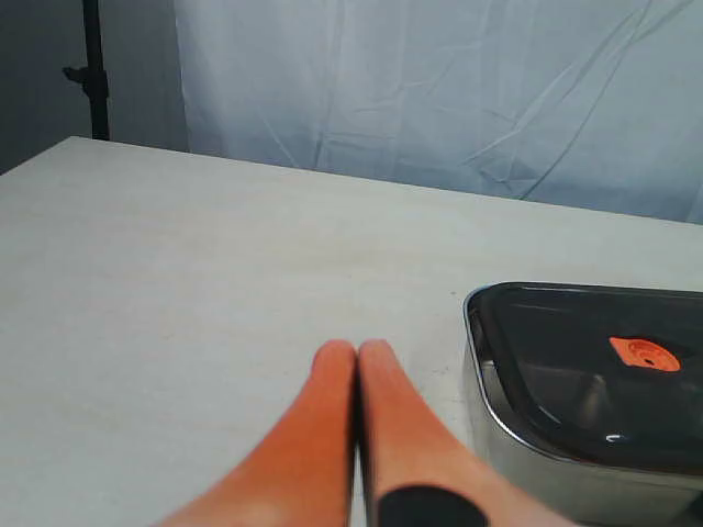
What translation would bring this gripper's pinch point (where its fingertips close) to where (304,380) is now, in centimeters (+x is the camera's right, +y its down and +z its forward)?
(-3.3, 6.7, 25.8)

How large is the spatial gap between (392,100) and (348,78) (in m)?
0.063

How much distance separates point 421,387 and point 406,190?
1.115 ft

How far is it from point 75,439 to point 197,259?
0.203 metres

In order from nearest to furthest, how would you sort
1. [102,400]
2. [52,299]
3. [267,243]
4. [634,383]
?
[634,383] < [102,400] < [52,299] < [267,243]

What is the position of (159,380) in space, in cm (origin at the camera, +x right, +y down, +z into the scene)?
(-12.8, 9.5, 36.5)

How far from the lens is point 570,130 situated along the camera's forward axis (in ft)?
2.274

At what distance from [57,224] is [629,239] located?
60.8 cm

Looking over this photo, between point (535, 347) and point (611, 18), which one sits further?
point (611, 18)

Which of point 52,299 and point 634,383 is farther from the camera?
point 52,299

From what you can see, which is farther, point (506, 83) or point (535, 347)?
point (506, 83)

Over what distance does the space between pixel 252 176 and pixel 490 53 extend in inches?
12.83

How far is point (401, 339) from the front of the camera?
42.7cm

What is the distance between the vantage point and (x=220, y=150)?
786 mm

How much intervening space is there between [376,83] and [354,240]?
0.819ft

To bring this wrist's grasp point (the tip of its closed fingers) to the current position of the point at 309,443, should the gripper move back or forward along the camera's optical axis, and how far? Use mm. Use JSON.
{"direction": "back", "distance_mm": 43}

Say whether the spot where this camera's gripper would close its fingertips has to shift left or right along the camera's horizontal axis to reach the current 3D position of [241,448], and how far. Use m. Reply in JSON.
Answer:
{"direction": "left", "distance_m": 0.067}

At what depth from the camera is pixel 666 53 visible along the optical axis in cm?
63.0

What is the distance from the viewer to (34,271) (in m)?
0.456

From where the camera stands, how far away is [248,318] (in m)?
0.430

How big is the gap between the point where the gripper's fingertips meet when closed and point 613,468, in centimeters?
20.9

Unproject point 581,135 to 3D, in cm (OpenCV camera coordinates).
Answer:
(29.5, -13.2, 69.4)

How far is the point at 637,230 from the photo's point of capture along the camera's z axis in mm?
648

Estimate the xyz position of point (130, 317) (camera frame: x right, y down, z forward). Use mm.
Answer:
(-169, 60, 417)

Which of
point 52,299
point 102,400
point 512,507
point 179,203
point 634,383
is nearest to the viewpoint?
point 512,507

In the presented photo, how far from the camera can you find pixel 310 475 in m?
0.068

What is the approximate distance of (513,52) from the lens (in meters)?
0.655
